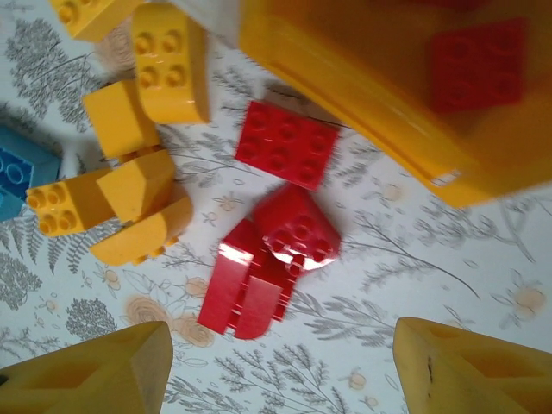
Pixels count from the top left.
Operator: Which direction, right or left, would a camera pan that heads toward the yellow brick near [125, 131]?
Robot: left
Operator: A caption banner slides in from one edge of the photo. From which edge, bottom or top, must it come to cover the yellow brick near [125, 131] before the yellow lego near [169, 40]?
Robot: bottom
